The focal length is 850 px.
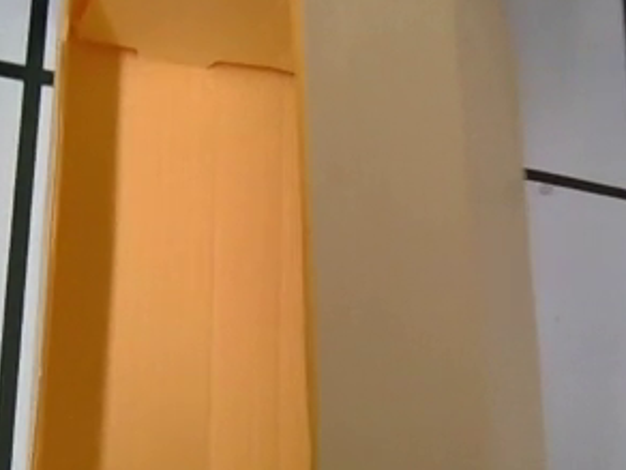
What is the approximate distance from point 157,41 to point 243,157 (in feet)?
0.114

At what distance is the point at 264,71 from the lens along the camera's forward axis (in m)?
0.224

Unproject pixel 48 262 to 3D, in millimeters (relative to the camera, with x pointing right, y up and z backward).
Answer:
(-57, -6, -183)

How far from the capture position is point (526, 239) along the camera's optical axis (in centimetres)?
25.5

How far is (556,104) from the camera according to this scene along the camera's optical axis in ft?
0.911

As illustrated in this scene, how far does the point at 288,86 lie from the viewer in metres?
0.226

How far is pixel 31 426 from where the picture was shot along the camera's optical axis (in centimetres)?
17.8

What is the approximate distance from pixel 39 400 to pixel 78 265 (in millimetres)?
31

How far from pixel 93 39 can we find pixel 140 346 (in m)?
0.073

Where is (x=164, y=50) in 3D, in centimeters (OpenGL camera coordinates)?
(-3.6, 4.5, -20.7)

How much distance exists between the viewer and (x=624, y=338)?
270mm

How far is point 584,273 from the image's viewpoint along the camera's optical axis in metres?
0.267

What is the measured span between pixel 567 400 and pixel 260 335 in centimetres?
10.3

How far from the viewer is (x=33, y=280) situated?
0.610 ft

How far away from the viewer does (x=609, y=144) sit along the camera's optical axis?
28.5cm

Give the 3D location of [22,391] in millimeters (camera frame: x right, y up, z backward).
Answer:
(-62, -33, -180)

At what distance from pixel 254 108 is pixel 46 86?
0.052 meters

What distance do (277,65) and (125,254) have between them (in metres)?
0.064
